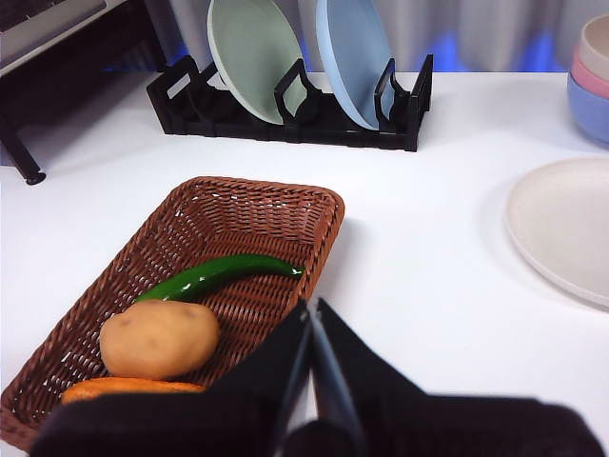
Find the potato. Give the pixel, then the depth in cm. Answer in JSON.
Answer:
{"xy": [158, 339], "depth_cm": 32.2}

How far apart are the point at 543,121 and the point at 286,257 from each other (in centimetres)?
40.4

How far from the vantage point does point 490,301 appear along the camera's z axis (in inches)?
15.34

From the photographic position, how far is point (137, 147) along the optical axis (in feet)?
2.23

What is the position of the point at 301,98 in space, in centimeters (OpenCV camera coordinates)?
(-1.7, -20.2, 67.3)

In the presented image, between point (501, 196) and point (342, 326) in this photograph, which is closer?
point (342, 326)

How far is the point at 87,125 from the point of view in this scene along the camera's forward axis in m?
0.76

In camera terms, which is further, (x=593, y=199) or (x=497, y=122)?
(x=497, y=122)

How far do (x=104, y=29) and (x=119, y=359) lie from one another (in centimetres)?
64.4

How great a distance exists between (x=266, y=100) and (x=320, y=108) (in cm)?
8.7

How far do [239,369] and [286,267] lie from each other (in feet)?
1.08

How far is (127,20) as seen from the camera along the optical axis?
781 millimetres

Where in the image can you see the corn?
(128, 388)

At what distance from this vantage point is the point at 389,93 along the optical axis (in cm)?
61.6

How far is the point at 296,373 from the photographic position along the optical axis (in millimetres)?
94

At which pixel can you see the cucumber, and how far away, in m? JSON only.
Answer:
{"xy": [218, 273], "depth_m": 0.404}

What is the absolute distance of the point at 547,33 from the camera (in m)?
0.67

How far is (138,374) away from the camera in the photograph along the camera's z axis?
12.64 inches

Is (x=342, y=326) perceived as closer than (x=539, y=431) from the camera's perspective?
No

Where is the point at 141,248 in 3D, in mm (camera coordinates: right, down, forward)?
(-165, 20, 415)
